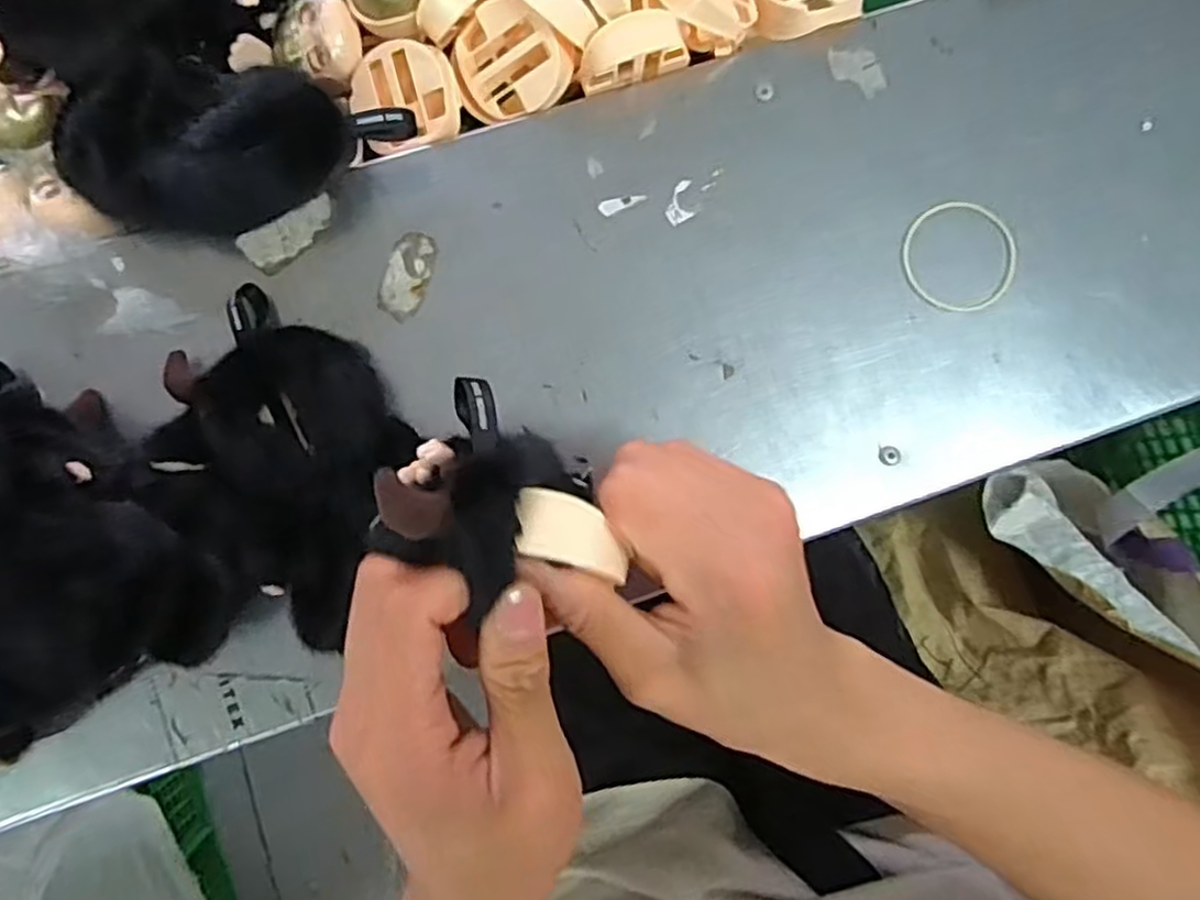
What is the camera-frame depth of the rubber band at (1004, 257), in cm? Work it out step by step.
Edge pixels: (898, 257), (1019, 257)
True size across the view ≈ 6.0 cm
Size in pixels = 1019 - 898 = 121 px
Focal length ≈ 770 px
Depth = focal length × true size / size in pixels = 770 × 6.0 / 121 = 38.2 cm
